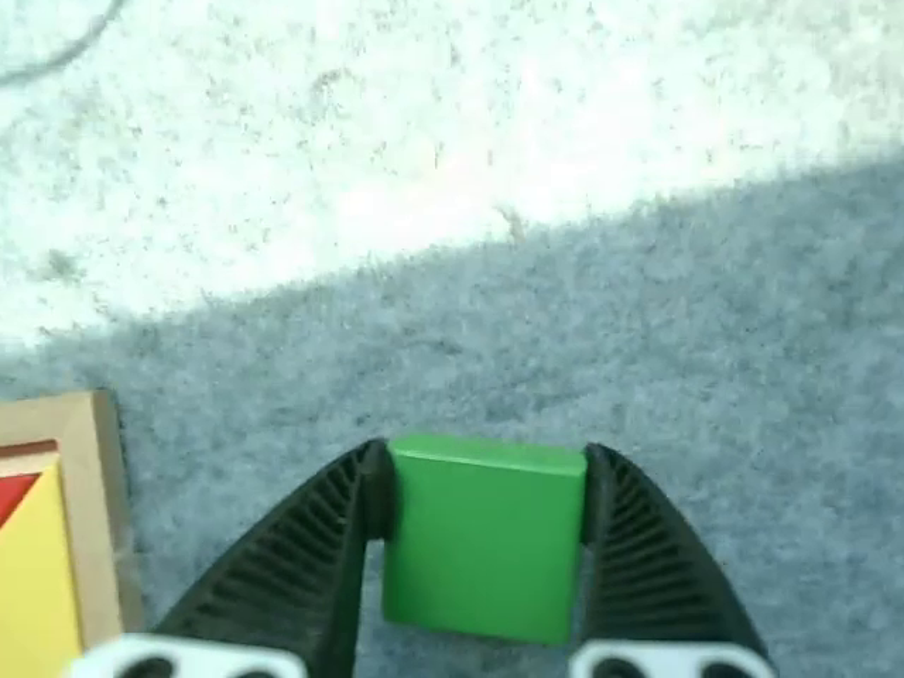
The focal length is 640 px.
width of the green square at 485,544 in scene (centimetres): 3.5
the green square at 485,544 depth value (centimetres): 11.7
